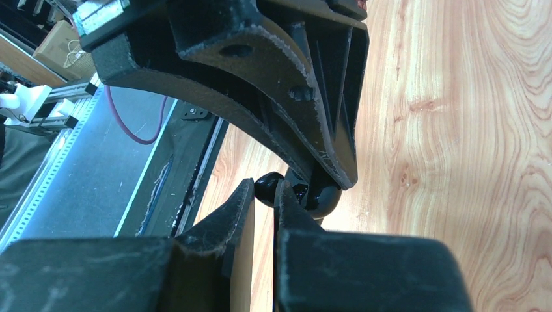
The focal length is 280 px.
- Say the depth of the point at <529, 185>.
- 24.0 centimeters
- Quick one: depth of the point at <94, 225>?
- 50.9 centimeters
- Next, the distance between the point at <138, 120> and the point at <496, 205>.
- 61.4 centimeters
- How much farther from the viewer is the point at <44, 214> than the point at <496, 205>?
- 37.2 centimeters
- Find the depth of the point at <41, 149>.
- 84.9 centimeters
